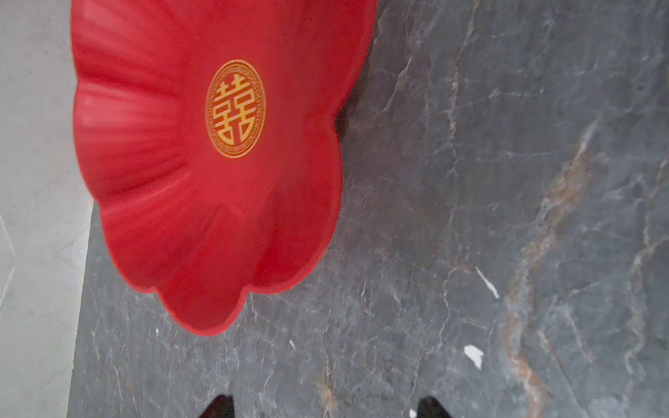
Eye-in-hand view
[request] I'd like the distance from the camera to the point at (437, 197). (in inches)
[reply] 5.9 in
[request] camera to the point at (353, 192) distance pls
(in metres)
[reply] 0.175 m
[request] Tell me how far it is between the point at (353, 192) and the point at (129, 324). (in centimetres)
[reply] 31.0 cm
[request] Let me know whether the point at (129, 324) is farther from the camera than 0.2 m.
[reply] yes
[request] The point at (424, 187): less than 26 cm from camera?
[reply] yes
